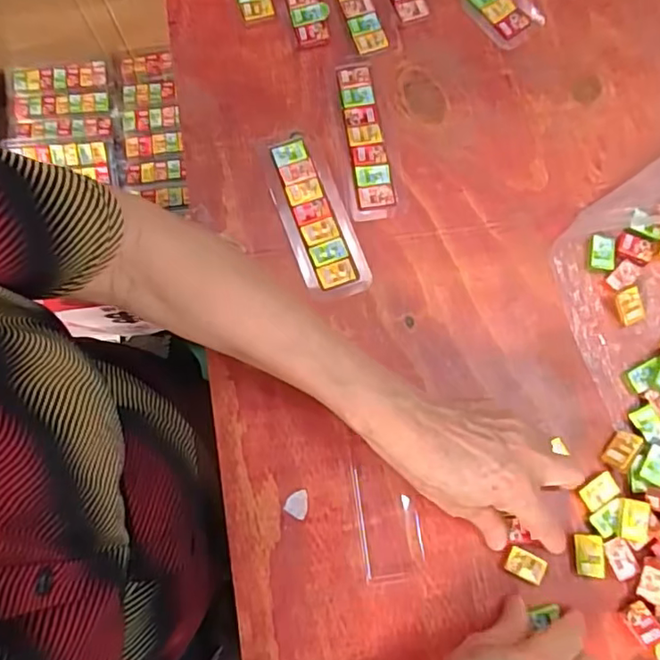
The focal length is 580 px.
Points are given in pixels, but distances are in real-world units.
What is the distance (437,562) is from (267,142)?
0.330 m

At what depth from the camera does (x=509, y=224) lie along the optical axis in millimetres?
436

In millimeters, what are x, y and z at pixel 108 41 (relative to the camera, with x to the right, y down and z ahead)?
(-288, -375, 747)

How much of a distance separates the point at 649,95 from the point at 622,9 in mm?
81

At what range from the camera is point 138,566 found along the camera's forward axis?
1.243 feet

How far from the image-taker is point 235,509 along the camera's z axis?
0.389 m

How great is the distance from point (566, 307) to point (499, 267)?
5.6 centimetres

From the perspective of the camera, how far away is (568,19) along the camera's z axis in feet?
1.566

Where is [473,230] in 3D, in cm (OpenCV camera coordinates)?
(10.8, -7.5, 43.5)

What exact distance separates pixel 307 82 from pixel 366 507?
1.079ft

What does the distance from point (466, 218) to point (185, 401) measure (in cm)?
27.3

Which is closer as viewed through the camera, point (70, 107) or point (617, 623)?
point (617, 623)

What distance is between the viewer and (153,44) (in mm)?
774

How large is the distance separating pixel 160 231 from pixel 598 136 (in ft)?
1.137

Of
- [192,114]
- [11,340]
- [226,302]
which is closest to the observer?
[11,340]

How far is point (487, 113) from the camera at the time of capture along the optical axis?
0.456 m

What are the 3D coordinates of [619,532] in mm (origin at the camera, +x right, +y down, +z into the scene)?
(190, 132, 377)

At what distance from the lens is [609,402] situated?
40.6cm

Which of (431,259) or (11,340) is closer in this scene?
(11,340)

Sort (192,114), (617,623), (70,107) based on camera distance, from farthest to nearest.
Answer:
(70,107)
(192,114)
(617,623)

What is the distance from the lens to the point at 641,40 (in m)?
0.470

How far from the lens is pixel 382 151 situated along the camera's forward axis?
441 mm

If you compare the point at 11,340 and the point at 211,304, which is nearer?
the point at 11,340
